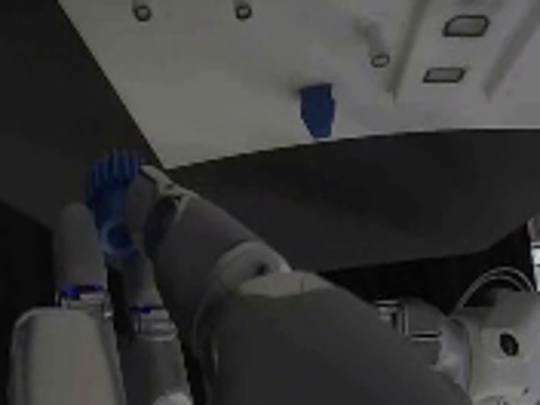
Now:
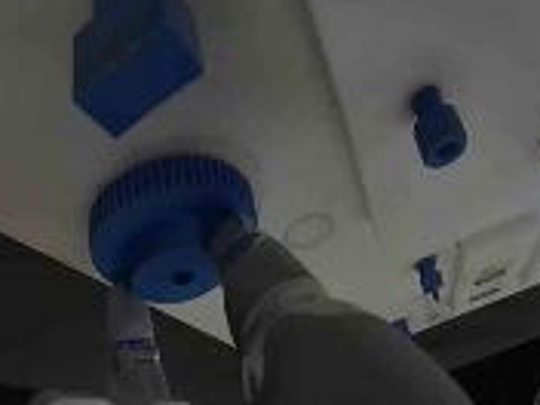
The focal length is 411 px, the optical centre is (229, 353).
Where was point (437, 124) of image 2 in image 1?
moved
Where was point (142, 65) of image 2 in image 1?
moved
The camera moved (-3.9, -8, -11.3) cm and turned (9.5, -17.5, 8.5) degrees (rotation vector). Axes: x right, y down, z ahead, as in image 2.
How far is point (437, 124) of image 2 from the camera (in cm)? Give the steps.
In image 1: it moved, so can't triangulate
Depth ≈ 8.9 cm
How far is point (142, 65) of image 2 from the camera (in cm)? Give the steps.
In image 1: it moved, so can't triangulate
Depth ≈ 6.1 cm
